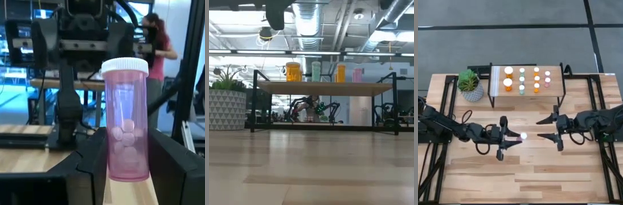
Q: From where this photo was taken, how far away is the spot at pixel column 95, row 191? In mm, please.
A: Approximately 65 mm.
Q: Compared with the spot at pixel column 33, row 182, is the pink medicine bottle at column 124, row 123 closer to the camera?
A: No.
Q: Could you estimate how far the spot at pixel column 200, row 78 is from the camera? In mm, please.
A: Approximately 2497 mm.
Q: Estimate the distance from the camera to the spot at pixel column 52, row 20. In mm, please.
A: Approximately 205 mm.
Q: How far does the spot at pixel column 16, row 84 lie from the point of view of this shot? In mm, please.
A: Approximately 4134 mm.
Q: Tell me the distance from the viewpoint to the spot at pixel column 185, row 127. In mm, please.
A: Approximately 576 mm.
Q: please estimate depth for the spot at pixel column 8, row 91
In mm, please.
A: Approximately 4188 mm.
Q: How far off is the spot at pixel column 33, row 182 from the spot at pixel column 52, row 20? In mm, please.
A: Approximately 204 mm.
